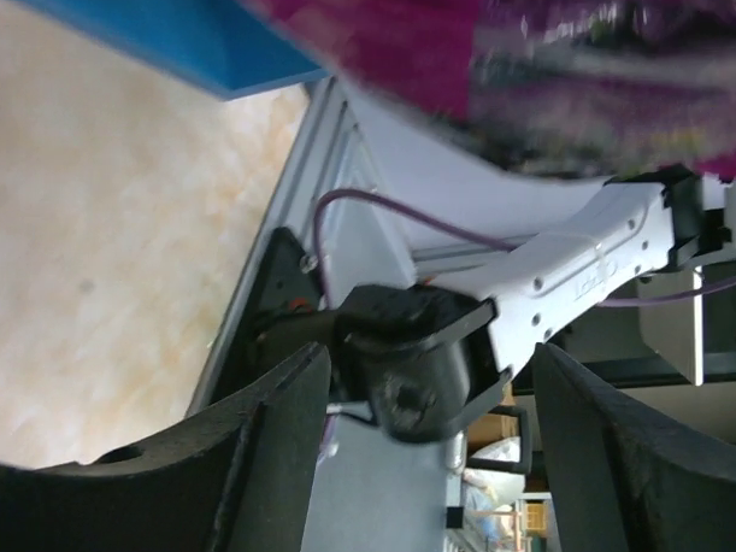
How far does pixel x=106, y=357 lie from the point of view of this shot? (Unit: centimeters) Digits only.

25.3

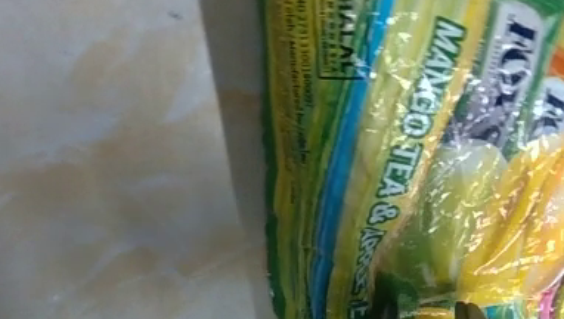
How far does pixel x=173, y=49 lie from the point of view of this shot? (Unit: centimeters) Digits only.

12.3

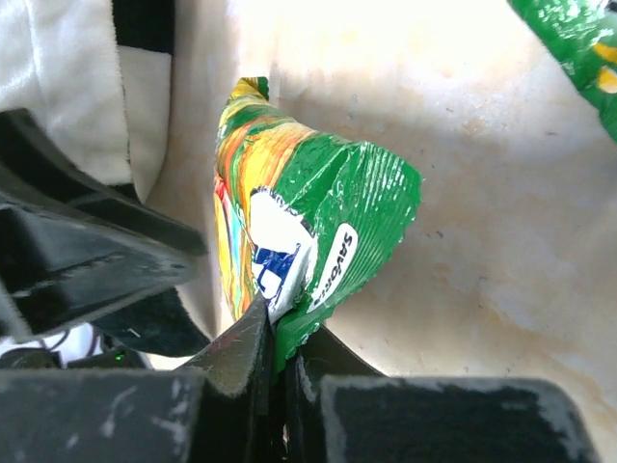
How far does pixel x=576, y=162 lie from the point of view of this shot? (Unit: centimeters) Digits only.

12.2

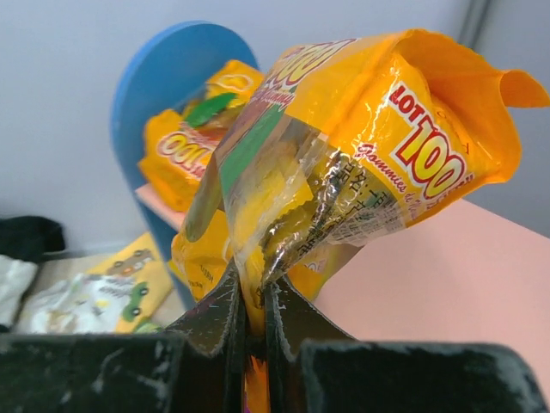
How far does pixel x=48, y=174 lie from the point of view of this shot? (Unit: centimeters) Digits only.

72.7

